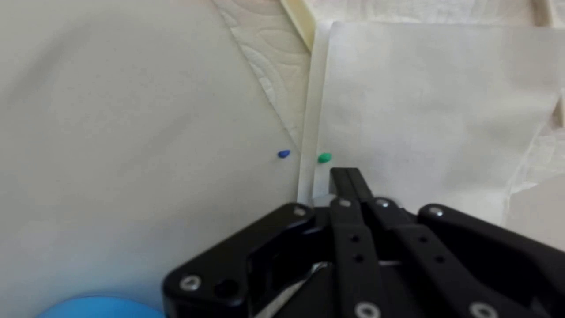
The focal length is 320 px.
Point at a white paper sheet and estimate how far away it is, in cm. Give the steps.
Pixel: (436, 111)
Edge pixels: (322, 102), (540, 128)
Apparent size = √((540 − 322)² + (128 − 102)²) = 220 px
True size ≈ 12.6 cm
Depth = focal length × true size / apparent size = 320 × 12.6 / 220 = 18.3 cm
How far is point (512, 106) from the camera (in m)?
0.177
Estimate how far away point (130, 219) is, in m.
0.208
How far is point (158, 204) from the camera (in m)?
0.204
